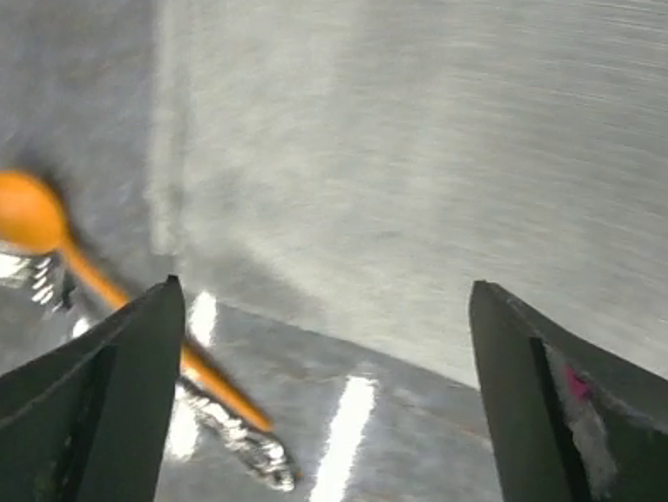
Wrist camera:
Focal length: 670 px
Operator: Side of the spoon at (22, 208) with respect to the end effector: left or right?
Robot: Left.
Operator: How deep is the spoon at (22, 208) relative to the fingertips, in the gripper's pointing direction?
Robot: 12.3 centimeters.
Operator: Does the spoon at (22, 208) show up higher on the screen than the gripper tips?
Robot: Yes.
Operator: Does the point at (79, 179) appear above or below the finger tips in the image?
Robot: Above.
